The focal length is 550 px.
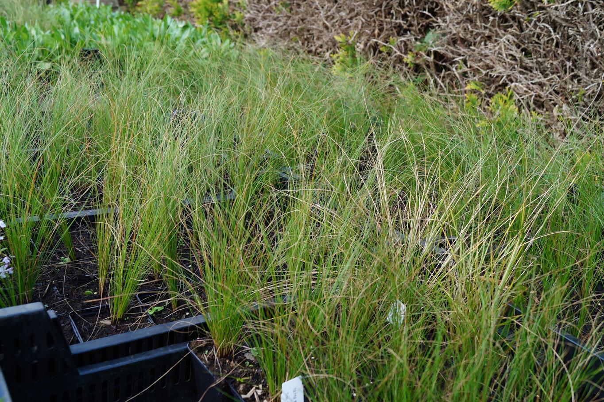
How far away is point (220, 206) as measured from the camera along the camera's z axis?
238 cm

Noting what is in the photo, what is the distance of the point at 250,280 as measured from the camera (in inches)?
72.9

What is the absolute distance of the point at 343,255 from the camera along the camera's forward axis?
78.7 inches

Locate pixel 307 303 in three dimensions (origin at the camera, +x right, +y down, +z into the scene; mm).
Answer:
(16, 298, 1592)

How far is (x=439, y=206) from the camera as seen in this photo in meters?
1.94

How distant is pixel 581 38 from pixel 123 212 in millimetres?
2567

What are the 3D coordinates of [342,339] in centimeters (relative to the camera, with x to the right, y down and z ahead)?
(11, 36, 144)

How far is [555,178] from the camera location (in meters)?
2.35

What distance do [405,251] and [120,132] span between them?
1.34m

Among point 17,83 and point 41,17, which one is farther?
point 41,17

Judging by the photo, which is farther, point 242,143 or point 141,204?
point 242,143

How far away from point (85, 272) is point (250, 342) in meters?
0.81

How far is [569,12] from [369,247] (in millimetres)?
2071

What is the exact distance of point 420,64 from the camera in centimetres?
423

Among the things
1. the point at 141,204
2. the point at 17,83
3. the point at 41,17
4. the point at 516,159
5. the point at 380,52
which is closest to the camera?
the point at 141,204

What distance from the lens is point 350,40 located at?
14.9 feet

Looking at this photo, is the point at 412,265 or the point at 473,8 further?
the point at 473,8

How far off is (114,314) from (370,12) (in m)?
3.31

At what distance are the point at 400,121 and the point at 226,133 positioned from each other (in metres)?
0.93

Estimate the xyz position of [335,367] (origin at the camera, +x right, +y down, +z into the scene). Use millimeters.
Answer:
(85, 422, 1388)

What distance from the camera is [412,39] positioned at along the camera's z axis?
162 inches

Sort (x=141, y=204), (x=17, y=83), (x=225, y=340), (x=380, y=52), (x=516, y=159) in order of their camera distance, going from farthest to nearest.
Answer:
(x=380, y=52), (x=17, y=83), (x=516, y=159), (x=141, y=204), (x=225, y=340)

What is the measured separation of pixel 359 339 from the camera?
1.55 metres
